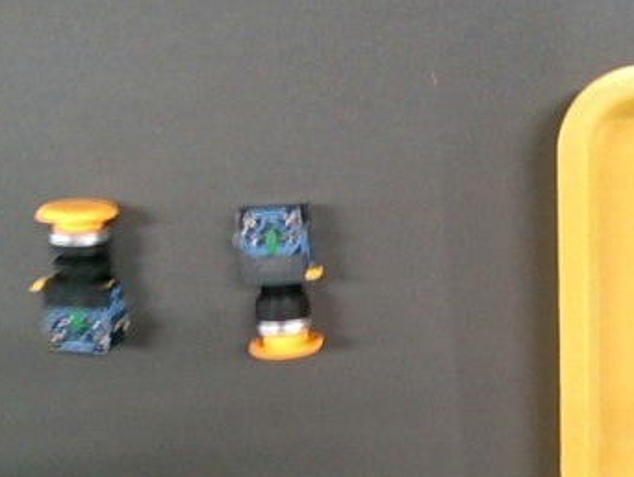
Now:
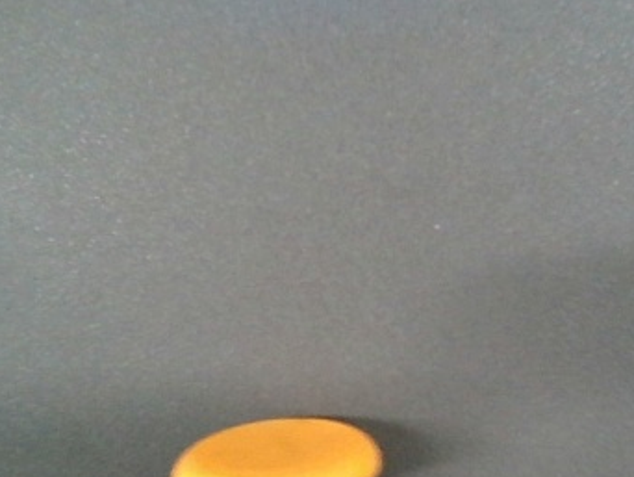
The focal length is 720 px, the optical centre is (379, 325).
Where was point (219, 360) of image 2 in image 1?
[68, 174]
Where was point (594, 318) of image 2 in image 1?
[213, 172]
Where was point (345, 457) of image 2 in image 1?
[104, 211]
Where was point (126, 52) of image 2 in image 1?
[35, 45]
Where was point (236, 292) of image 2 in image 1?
[75, 147]
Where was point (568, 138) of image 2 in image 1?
[205, 99]
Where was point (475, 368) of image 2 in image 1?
[167, 188]
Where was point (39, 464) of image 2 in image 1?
out of view
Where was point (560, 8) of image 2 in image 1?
[203, 47]
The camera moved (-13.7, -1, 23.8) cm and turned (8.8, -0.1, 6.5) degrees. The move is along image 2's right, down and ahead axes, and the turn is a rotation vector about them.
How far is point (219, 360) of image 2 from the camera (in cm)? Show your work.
In image 1: (68, 174)
Lens distortion: small
Without the rotation = (68, 174) rotated by (-8.8, 0.1, -6.5) degrees = (66, 322)
Disparity in x = 66 - 219 = -153 px
Pixels from centre = 66 - 379 = -313 px
Depth = (focal length · move right - pixels from centre · move ahead) / disparity = (720 · (-13.7) - (-313) · 23.8) / (-153) = (-9864 - (-7449.4)) / (-153) = -2414.6 / (-153) = 15.8 cm
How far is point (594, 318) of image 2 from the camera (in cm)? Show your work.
In image 1: (213, 172)
Lens distortion: small
Without the rotation = (213, 172) rotated by (-8.8, 0.1, -6.5) degrees = (208, 304)
Disparity in x = 208 - 594 = -386 px
Pixels from centre = 208 - 379 = -171 px
Depth = (focal length · move right - pixels from centre · move ahead) / disparity = (720 · (-13.7) - (-171) · 23.8) / (-386) = (-9864 - (-4069.8)) / (-386) = -5794.2 / (-386) = 15.0 cm
